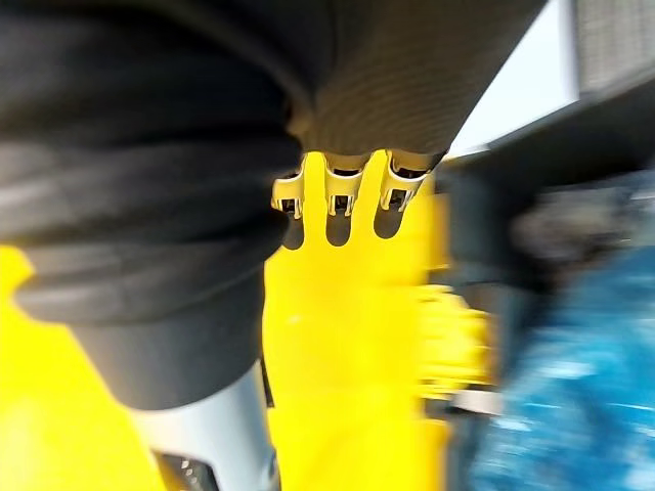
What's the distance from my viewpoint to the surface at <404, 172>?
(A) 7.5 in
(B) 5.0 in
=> (B)
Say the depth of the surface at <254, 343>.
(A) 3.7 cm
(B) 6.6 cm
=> (B)
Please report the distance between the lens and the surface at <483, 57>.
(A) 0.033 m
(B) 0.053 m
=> (B)
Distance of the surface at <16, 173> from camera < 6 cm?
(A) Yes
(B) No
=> (A)
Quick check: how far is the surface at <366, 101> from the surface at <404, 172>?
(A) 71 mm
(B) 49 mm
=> (A)
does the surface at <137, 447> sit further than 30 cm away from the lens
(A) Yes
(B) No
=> (B)
